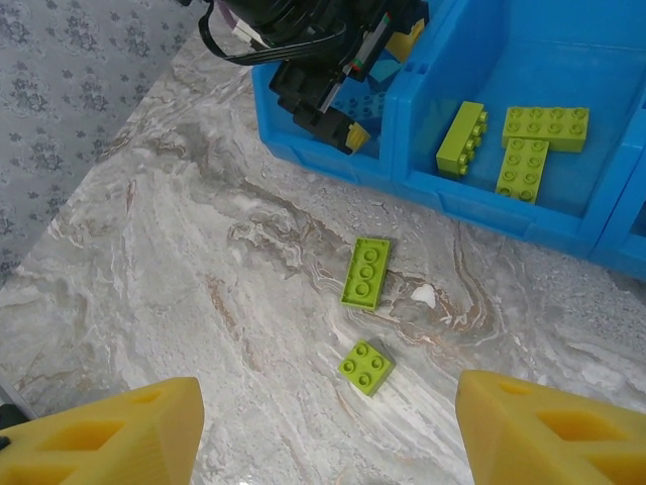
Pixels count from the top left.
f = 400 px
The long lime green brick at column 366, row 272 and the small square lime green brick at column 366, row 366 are 3 inches apart.
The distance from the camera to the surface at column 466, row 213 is 12 inches.
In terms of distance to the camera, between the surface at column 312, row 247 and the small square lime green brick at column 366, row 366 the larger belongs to the surface at column 312, row 247.
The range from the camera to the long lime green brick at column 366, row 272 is 14 inches.
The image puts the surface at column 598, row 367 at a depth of 11 inches.
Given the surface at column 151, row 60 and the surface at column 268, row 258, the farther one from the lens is the surface at column 151, row 60.
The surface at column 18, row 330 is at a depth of 19 inches.
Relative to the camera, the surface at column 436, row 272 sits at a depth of 13 inches.
